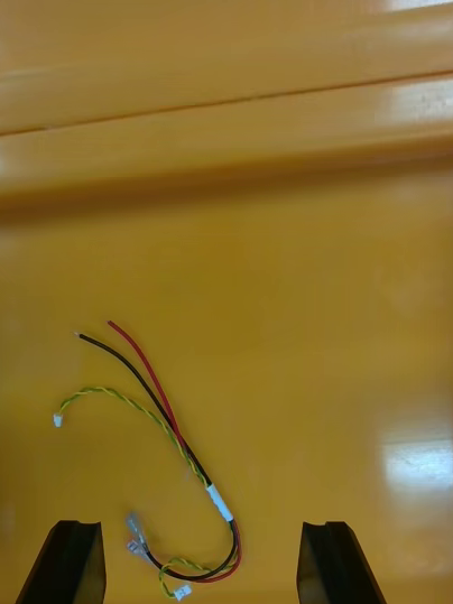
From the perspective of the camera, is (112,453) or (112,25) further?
(112,453)

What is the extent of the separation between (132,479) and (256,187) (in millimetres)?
157

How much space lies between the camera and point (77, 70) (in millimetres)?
117

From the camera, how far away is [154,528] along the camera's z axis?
0.233m

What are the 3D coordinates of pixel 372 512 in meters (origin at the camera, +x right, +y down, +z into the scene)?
(0.078, 0.112, 0.234)

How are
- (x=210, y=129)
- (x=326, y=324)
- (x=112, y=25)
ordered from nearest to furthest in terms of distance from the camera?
(x=210, y=129)
(x=112, y=25)
(x=326, y=324)

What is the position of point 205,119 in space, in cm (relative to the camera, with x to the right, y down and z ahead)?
(-0.6, -4.9, 12.1)

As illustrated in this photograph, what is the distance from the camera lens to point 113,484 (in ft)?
0.739

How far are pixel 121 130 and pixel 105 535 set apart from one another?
0.211 metres

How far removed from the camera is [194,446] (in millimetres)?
220

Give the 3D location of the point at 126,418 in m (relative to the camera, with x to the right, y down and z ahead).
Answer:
(-0.050, 0.058, 0.215)

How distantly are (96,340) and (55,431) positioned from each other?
0.056 meters

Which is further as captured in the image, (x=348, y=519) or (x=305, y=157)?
(x=348, y=519)

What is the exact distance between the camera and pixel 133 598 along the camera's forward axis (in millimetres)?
246

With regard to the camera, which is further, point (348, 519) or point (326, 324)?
point (348, 519)

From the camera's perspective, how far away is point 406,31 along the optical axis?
0.117 metres

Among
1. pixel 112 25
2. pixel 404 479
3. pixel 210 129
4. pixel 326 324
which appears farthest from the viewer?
pixel 404 479

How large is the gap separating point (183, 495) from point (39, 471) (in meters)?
0.076

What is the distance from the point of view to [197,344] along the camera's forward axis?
20.6cm

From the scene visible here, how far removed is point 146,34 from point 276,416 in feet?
0.573

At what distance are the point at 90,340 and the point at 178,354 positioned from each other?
0.041 m

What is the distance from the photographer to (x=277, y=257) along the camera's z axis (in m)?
0.196

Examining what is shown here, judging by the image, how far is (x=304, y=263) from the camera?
19.7 centimetres
